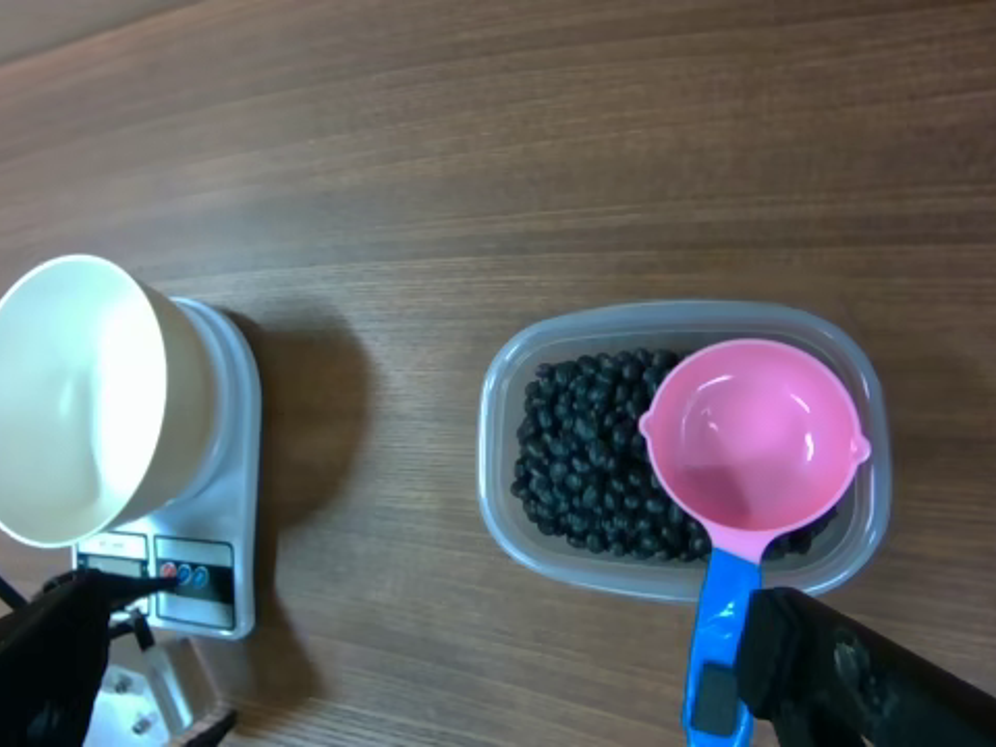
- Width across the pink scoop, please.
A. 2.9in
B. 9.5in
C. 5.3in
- A. 2.9in
